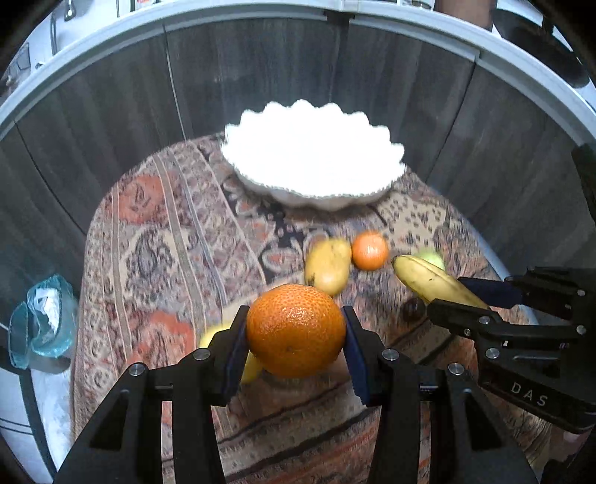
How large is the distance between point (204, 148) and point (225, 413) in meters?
0.435

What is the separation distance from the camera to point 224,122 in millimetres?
508

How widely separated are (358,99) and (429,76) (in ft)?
0.759

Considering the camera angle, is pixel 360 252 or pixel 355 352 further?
pixel 360 252

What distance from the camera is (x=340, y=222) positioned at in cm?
31.0

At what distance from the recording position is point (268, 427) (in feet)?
0.525

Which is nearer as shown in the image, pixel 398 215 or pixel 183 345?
pixel 183 345

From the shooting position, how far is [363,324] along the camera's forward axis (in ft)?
0.746

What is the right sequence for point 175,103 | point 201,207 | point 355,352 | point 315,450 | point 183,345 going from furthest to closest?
point 175,103 → point 201,207 → point 183,345 → point 315,450 → point 355,352

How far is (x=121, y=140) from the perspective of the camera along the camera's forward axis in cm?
37.5

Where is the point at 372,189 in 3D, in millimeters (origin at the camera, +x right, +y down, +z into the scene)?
(90, -64, 262)

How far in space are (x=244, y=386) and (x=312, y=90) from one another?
692 mm

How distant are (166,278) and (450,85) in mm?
567

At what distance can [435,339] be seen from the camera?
215 mm

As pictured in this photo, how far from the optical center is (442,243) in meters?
0.297

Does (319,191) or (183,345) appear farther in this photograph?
(319,191)

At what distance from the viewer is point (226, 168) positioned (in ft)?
1.200

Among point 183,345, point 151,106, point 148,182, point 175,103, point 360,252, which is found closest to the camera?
point 183,345

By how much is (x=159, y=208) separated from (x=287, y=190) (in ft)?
0.690

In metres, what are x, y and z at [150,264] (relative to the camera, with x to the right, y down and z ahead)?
(-0.189, 0.027, 0.250)

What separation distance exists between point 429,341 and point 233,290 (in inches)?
9.11

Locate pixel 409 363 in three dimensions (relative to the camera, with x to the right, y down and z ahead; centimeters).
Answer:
(3.8, 4.1, 6.4)

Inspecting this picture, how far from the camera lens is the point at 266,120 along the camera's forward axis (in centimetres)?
38.3
